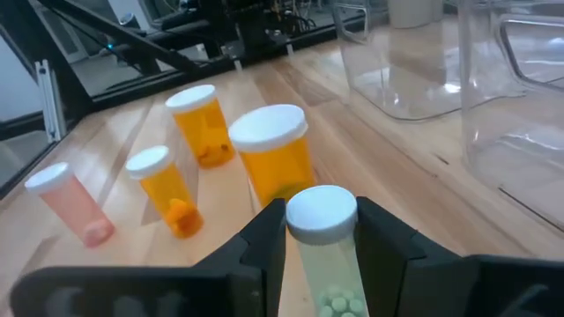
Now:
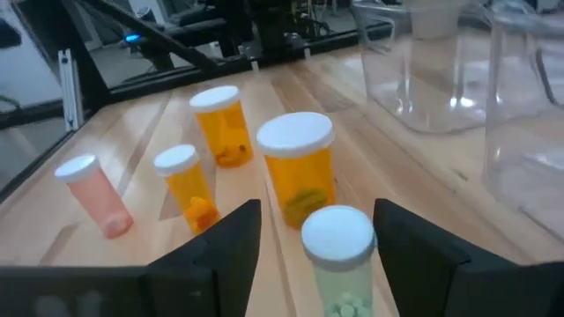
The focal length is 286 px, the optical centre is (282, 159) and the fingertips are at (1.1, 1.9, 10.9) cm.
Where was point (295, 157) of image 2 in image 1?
[269, 149]
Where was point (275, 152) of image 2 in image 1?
[249, 146]
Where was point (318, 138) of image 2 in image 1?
[291, 128]
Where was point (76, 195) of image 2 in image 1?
[51, 205]
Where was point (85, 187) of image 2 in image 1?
[59, 197]
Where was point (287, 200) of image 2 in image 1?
[266, 195]
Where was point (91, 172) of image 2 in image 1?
[64, 180]
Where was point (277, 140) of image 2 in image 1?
[250, 134]
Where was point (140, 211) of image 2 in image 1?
[122, 218]
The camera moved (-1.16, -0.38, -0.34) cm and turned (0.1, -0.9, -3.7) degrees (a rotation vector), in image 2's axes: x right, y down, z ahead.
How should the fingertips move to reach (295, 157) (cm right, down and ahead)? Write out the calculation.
Same point in image 1: (269, 149)
Lens distortion: small
With the camera's turn undone = (269, 149) rotated by (-0.1, 0.9, 3.7) degrees = (274, 149)
Shift in x = 274 - 295 = -21 px
Pixels from centre = 274 - 282 = -8 px
Depth = (focal length × move right - pixels from centre × move ahead) / shift = (286 × (-1.16) - (-8) × (-0.34)) / (-21) = (-331.76 - 2.72) / (-21) = -334.48 / (-21) = 15.9 cm
Right of the camera = (x - centre x) × depth / focal length = (295 - 282) × 15.9 / 286 = 0.7 cm
Down from the camera = (y - centre y) × depth / focal length = (157 - 159) × 15.9 / 286 = -0.1 cm
Offset = (right, down, depth) - fingertips = (0.7, -0.1, 15.9) - (1.1, 1.9, 10.9) = (-0.4, -2.0, 5.0) cm
Between the fingers? no
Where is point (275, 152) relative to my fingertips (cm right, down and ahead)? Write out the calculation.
Same point in image 1: (249, 146)
Lens distortion: small
With the camera's turn undone = (249, 146) rotated by (-0.1, 0.9, 3.7) degrees = (254, 145)
Shift in x = 254 - 275 = -21 px
Pixels from centre = 254 - 282 = -28 px
Depth = (focal length × move right - pixels from centre × move ahead) / shift = (286 × (-1.16) - (-28) × (-0.34)) / (-21) = (-331.76 - 9.52) / (-21) = -341.28 / (-21) = 16.3 cm
Right of the camera = (x - centre x) × depth / focal length = (275 - 282) × 16.3 / 286 = -0.4 cm
Down from the camera = (y - centre y) × depth / focal length = (152 - 159) × 16.3 / 286 = -0.4 cm
Offset = (right, down, depth) - fingertips = (-0.4, -0.4, 16.3) - (1.1, 1.9, 10.9) = (-1.5, -2.3, 5.4) cm
Between the fingers? no
